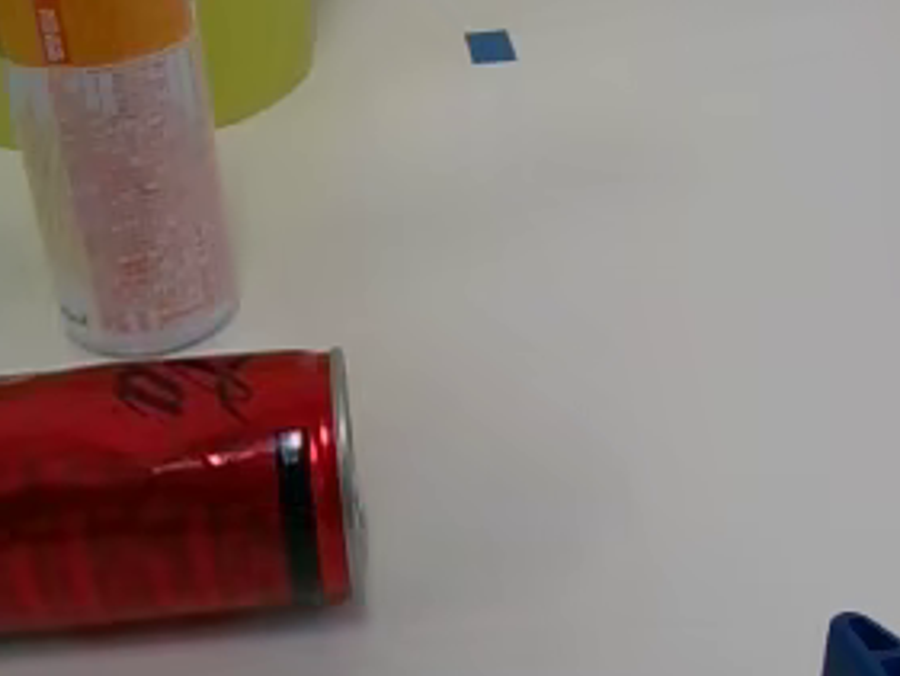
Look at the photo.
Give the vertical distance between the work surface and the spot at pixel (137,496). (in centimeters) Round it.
4 cm
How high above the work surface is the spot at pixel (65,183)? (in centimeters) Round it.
6 cm
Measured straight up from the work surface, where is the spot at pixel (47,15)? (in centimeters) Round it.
10 cm
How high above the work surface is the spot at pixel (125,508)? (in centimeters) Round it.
4 cm
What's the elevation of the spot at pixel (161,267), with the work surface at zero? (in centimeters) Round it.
3 cm
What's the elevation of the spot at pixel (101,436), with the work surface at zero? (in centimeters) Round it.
5 cm
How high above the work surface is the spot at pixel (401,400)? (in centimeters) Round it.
0 cm
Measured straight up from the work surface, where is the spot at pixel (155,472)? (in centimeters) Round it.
4 cm
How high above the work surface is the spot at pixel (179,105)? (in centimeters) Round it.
7 cm
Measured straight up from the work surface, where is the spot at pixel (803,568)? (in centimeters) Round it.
0 cm
